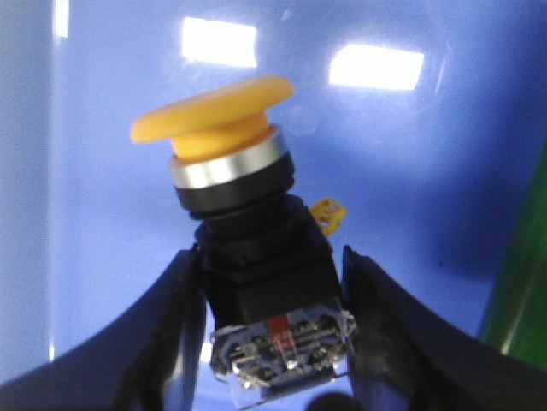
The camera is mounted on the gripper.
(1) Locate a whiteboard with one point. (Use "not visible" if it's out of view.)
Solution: not visible
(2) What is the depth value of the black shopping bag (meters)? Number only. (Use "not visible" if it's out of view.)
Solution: not visible
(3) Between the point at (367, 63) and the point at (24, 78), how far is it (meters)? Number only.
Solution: 0.133
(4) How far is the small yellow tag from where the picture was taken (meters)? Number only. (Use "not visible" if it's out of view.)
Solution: 0.134
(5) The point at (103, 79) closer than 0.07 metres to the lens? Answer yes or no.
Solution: No
